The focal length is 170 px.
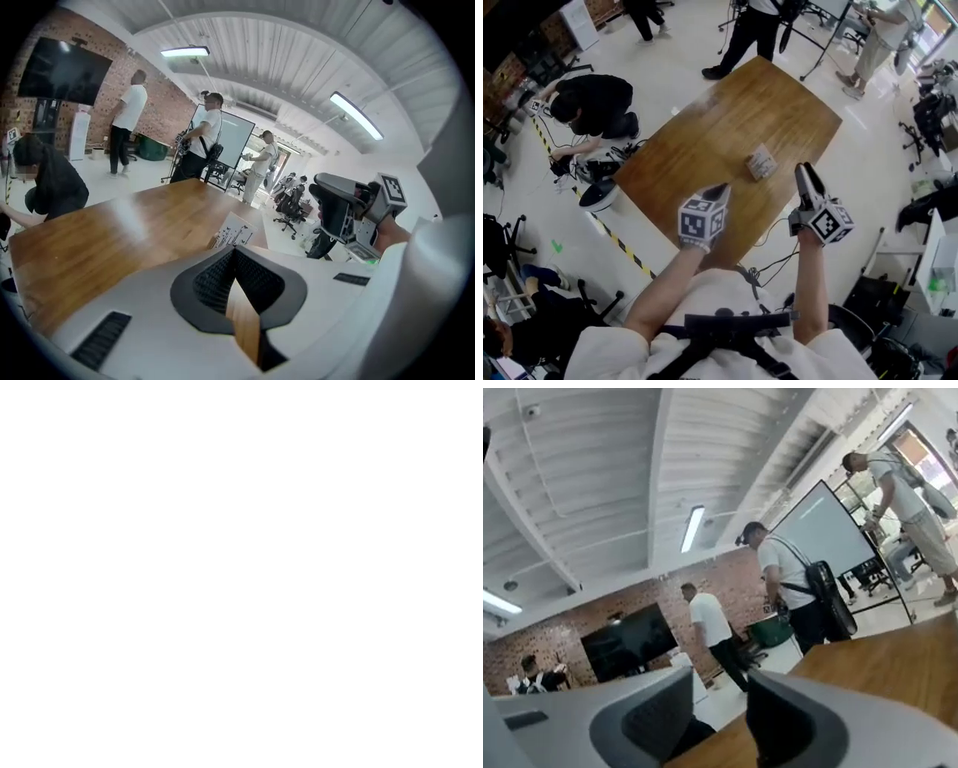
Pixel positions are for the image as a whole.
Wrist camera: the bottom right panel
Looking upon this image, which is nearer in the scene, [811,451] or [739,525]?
[811,451]

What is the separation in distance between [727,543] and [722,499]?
60.11 inches

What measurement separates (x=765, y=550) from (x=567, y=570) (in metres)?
3.041

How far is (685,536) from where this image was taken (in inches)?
108.06

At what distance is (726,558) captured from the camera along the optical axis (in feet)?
13.871

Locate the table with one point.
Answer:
[905, 666]

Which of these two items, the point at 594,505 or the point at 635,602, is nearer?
the point at 594,505

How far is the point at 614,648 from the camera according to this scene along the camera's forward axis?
2.046 m

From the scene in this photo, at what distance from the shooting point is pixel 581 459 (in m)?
1.208

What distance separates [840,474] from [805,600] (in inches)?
199.48

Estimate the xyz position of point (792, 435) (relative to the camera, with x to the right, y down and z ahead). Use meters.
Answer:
(1.181, -2.328, 2.266)

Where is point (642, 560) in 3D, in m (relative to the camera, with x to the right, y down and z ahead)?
(-1.630, -0.360, 3.412)

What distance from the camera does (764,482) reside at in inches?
124.73

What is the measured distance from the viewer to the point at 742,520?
13.330 ft

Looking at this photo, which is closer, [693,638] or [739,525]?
[693,638]

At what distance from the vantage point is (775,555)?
107.2 cm

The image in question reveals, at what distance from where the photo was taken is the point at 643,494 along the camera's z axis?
2.052 meters

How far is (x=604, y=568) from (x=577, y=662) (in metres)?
1.752
